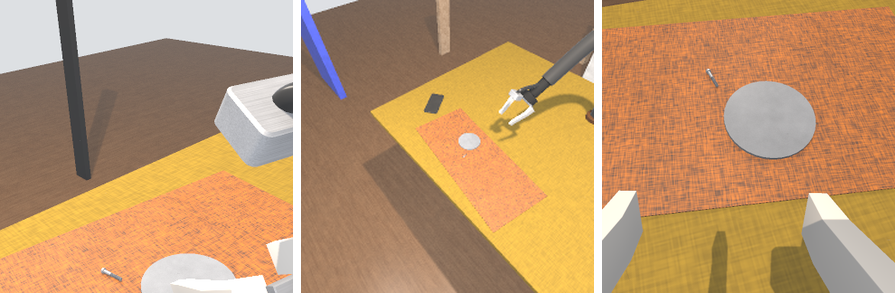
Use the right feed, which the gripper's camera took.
Input: In the wrist cam view, is the bolt up or down from where the gripper points, and by how much? I need it in centimeters.
Output: 1.6 cm up
Input: The coaster: still ahead of the fingertips after they advance 24 cm in the direction they face? True or false?
Output: false
Input: Along the approach axis only, how far from the fingertips to the bolt? I need it in centimeters.
Output: 23.4 cm
Input: How far do I need to slide sideways to line up with the bolt? I need it in centimeters.
Output: 1.3 cm left
Input: How far must the arm move sideways so the gripper is aligned with the coaster? I need it in centimeters.
Output: 5.2 cm right
